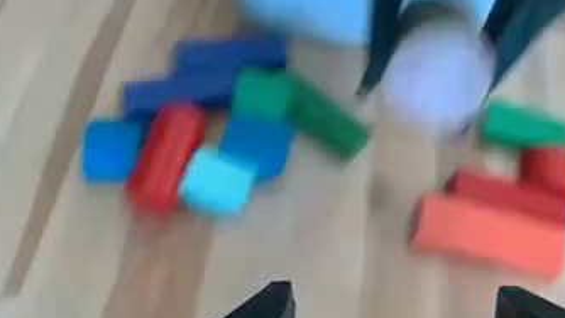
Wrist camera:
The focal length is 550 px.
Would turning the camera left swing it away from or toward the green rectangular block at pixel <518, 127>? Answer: away from
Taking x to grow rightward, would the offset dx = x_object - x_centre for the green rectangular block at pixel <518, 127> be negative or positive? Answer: positive
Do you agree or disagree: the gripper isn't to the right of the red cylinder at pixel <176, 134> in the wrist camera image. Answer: disagree
